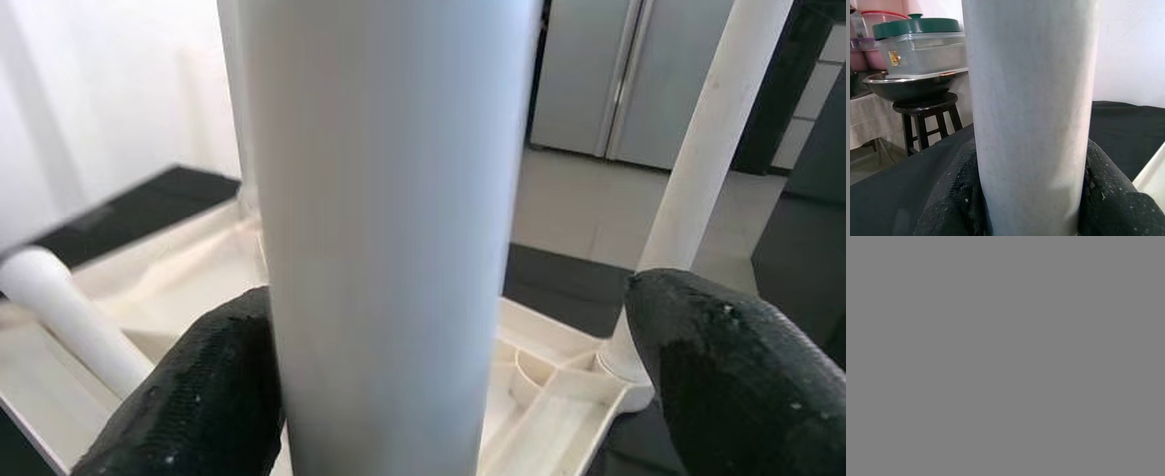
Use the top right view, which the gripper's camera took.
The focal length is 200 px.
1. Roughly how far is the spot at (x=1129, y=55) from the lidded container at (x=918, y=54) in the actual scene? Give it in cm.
68.9 cm
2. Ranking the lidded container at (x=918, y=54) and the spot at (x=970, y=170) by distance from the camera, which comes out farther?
the lidded container at (x=918, y=54)
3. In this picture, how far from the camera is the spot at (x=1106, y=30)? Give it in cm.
54.7 cm
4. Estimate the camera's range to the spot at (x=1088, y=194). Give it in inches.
2.4 in
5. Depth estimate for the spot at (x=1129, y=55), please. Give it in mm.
536 mm
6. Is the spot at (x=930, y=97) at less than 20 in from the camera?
no
